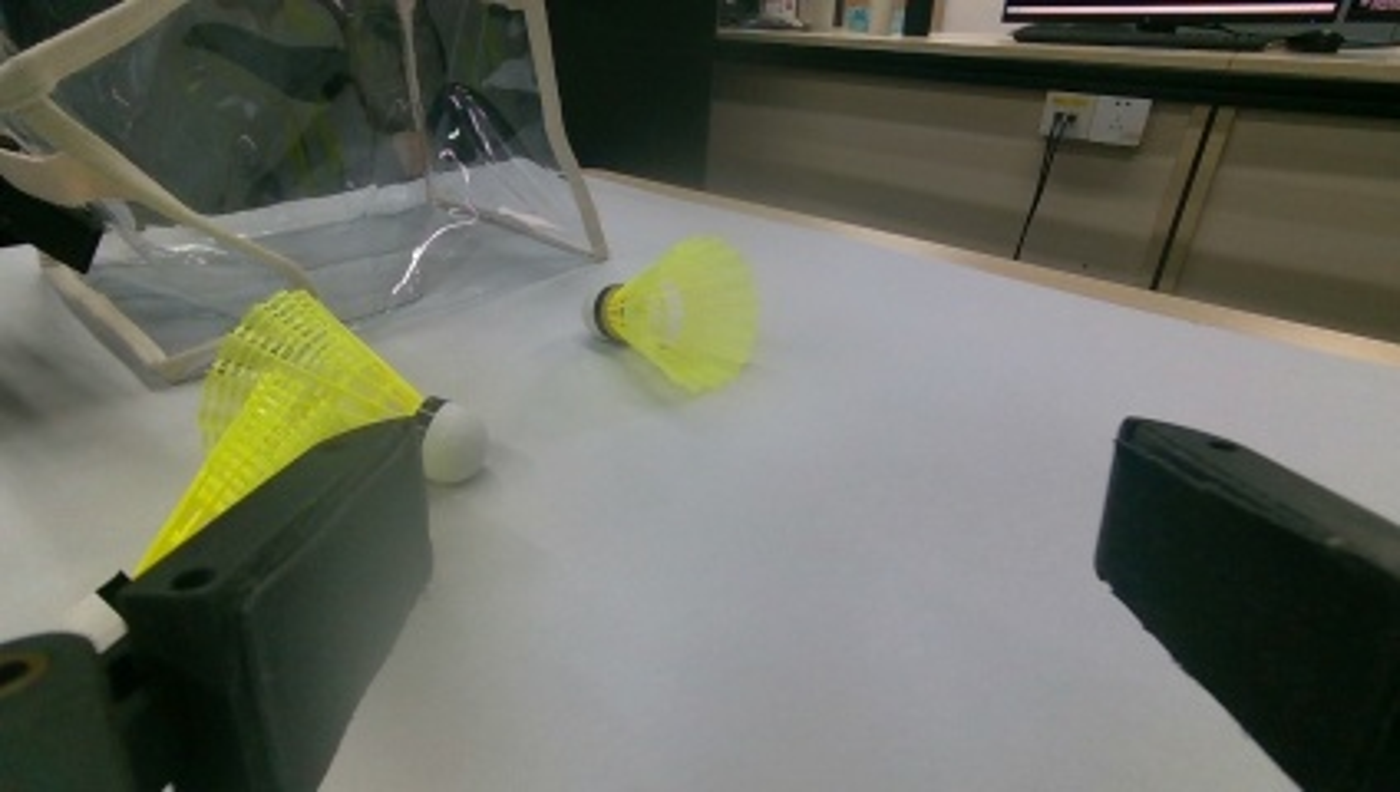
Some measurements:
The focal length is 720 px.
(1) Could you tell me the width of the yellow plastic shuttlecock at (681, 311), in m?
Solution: 0.059 m
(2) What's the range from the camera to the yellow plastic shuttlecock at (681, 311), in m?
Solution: 0.332 m
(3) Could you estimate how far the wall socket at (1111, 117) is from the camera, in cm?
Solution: 126.3 cm
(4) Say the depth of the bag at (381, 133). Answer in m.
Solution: 0.360 m
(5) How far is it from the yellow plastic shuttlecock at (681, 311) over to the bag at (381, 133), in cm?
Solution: 18.1 cm
